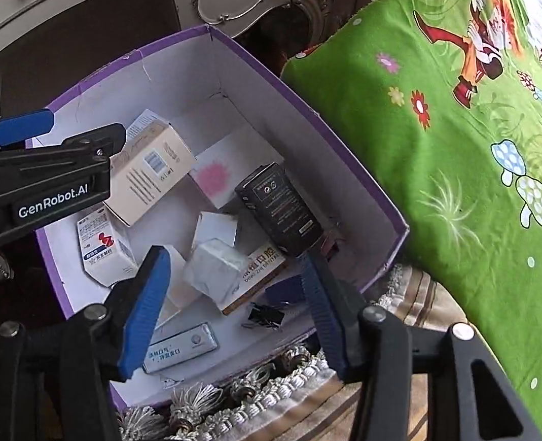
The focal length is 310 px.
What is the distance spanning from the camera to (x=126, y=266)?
27.9cm

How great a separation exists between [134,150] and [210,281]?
15.9 cm

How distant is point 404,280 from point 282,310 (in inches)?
4.58

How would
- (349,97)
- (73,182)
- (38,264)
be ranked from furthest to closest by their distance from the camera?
1. (38,264)
2. (349,97)
3. (73,182)

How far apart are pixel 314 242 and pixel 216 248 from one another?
0.091 meters

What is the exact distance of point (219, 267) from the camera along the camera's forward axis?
263 mm

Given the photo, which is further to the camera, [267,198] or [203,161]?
[203,161]

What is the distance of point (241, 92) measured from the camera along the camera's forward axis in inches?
13.22

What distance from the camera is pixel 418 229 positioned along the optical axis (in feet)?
0.724

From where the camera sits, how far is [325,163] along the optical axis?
0.268 m

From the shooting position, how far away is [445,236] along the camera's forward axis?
0.708ft

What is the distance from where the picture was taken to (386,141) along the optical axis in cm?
23.4

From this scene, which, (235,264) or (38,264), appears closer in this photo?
(235,264)

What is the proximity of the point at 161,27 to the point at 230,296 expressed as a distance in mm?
494

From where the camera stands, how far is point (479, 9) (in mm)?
276

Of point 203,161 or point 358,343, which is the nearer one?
point 358,343

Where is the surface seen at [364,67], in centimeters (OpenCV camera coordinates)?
(8.4, -12.9, 23.9)

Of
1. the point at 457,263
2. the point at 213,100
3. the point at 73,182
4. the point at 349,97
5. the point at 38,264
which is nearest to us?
the point at 73,182

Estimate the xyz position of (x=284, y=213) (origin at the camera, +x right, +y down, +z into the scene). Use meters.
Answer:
(0.012, -0.006, 0.280)

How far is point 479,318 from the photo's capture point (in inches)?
7.62

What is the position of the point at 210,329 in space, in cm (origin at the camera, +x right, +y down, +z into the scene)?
(-5.3, 10.1, 27.1)

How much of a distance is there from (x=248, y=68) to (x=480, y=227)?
26.3 cm

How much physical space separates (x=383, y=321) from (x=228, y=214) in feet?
0.746
